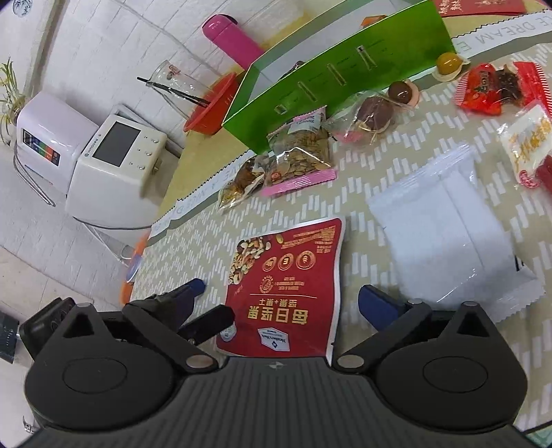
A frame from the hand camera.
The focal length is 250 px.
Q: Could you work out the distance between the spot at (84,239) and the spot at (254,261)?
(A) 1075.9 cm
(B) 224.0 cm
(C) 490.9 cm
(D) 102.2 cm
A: D
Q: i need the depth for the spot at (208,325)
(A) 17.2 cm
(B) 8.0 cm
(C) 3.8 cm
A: A
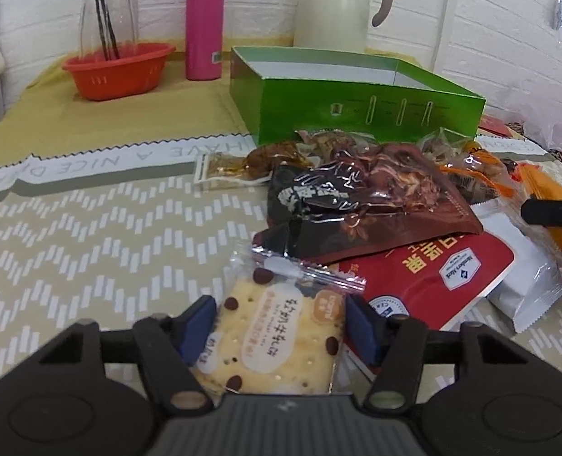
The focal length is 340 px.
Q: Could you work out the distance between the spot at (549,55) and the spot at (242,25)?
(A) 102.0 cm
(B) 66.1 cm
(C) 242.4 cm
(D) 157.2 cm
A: A
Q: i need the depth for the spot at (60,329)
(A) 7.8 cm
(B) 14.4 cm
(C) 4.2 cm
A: B
